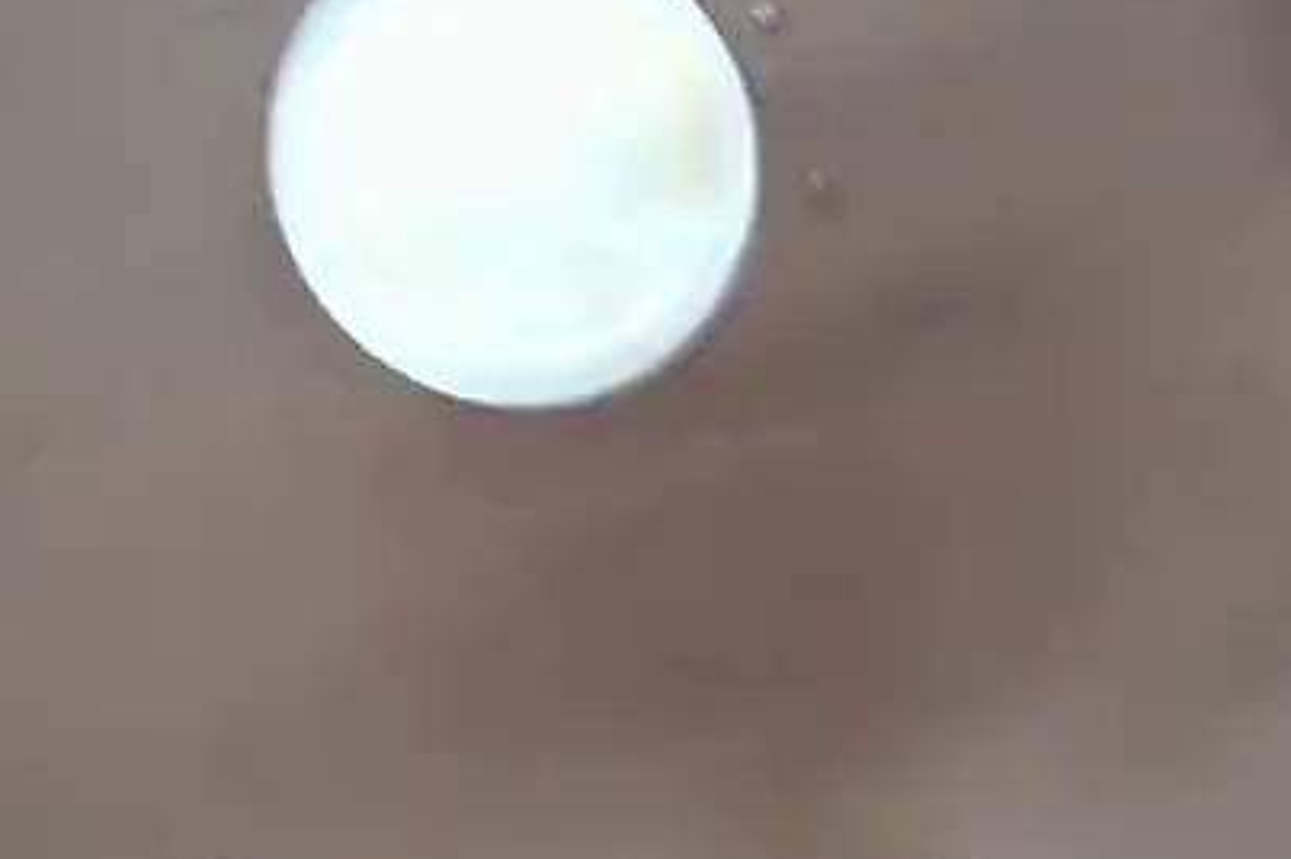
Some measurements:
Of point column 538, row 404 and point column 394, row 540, point column 538, row 404 is higher.
